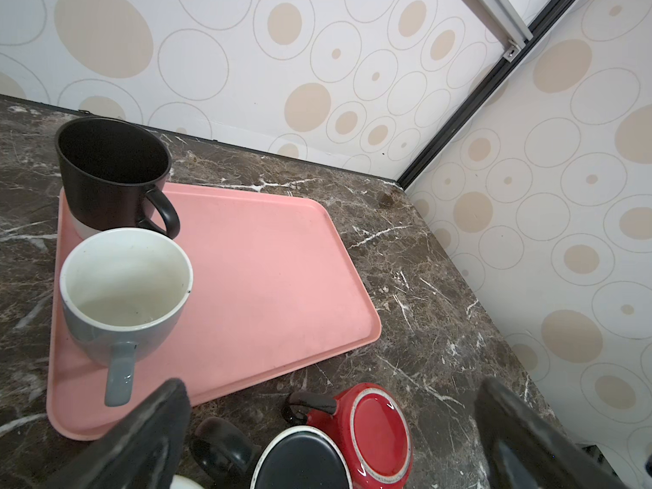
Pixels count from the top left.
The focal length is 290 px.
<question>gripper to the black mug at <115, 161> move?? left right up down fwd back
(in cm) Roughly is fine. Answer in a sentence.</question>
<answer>The move that takes the tool tip to the black mug at <115, 161>, in its own frame, is 23cm left, 1cm up and 24cm forward.</answer>
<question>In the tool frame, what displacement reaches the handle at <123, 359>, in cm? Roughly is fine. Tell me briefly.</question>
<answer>Move the gripper 14cm left, 7cm down and 7cm forward.</answer>
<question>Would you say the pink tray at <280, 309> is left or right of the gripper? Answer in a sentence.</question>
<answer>For alignment with the pink tray, the direction of travel is left.</answer>
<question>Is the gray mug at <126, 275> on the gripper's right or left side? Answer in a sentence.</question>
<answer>Relative to the end effector, the gray mug at <126, 275> falls on the left.</answer>
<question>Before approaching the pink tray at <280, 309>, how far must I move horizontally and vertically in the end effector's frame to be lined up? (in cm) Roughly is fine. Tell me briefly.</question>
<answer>Move 7cm left and 17cm down.</answer>
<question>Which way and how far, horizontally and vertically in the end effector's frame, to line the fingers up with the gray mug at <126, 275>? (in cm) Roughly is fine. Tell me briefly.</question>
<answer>Go 18cm left and 6cm down.</answer>
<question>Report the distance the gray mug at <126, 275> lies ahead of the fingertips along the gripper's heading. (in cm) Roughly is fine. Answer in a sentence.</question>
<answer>The forward distance from the fingertips along the tool axis to the gray mug at <126, 275> is 15cm.</answer>
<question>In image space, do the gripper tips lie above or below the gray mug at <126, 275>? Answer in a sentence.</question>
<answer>The gripper tips appear below the gray mug at <126, 275> in the frame.</answer>
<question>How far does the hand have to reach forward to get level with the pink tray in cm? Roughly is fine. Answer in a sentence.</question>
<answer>The remaining forward travel before the fingers are even with the pink tray is 23cm.</answer>
